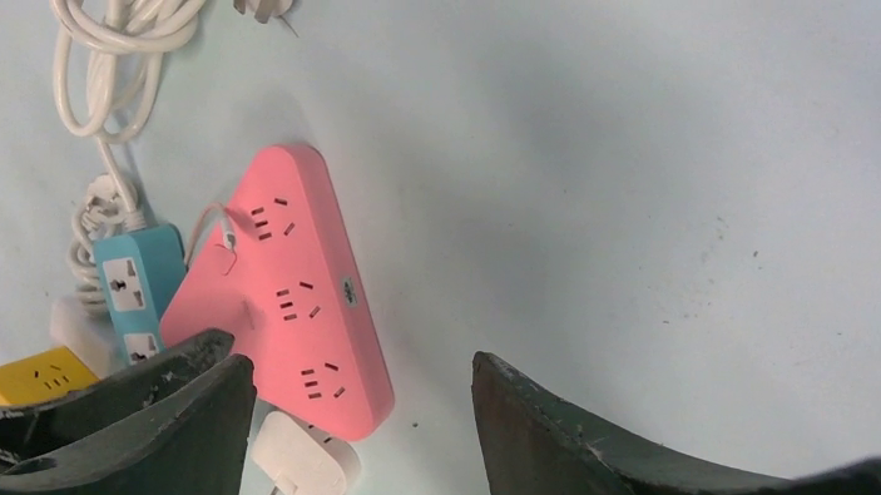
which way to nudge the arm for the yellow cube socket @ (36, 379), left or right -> left
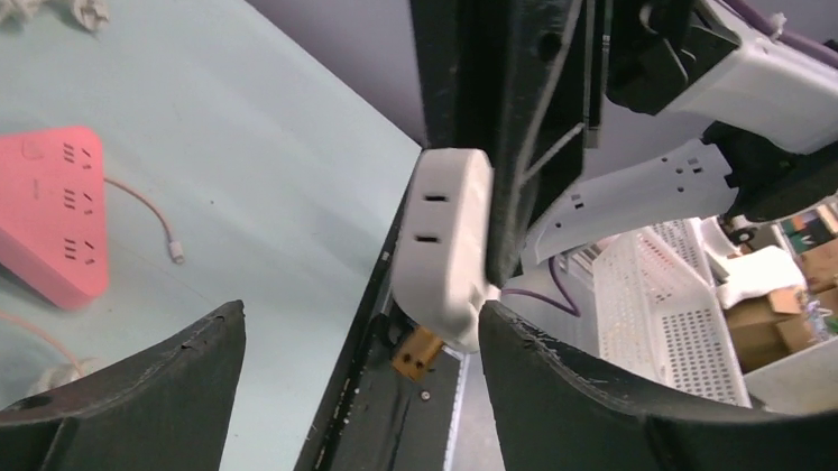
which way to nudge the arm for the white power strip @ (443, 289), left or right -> right
